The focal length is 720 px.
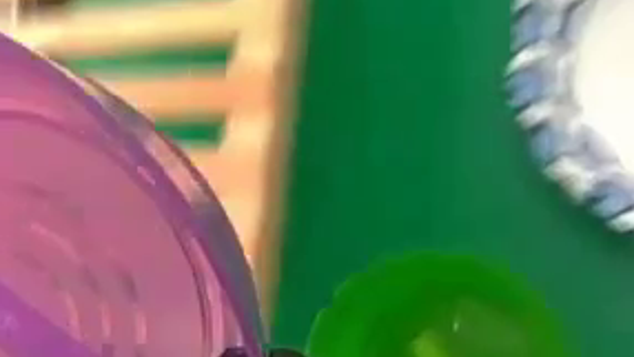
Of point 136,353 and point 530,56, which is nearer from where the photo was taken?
point 136,353

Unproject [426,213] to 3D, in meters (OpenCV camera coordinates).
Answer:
(0.056, 0.020, 0.395)

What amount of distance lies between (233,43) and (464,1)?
0.670ft

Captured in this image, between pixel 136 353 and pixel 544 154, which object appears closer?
pixel 136 353

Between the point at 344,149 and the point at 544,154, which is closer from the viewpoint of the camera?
the point at 544,154

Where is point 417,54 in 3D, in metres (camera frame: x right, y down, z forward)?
(0.052, -0.067, 0.415)

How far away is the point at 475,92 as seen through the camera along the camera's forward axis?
1.316 feet

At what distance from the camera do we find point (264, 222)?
23.1 centimetres

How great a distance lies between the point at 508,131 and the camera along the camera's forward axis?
39.1cm

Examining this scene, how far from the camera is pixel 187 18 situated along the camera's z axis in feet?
0.826

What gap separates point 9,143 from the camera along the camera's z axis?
120 mm

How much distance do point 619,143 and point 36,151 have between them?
292mm

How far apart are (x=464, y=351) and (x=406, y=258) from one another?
0.183ft

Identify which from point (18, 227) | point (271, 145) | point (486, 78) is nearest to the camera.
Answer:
point (18, 227)

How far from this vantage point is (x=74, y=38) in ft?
0.871

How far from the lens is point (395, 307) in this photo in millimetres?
371

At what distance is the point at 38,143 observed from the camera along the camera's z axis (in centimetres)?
11.9

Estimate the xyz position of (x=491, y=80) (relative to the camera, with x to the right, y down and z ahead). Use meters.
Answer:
(0.088, -0.049, 0.399)

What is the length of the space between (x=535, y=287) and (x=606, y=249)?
0.118 feet

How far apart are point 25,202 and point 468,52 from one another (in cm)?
31.9

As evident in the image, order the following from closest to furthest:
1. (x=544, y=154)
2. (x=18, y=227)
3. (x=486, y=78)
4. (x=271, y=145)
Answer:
(x=18, y=227) → (x=271, y=145) → (x=544, y=154) → (x=486, y=78)

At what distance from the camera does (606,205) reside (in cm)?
32.2

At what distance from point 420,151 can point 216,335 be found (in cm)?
29.6
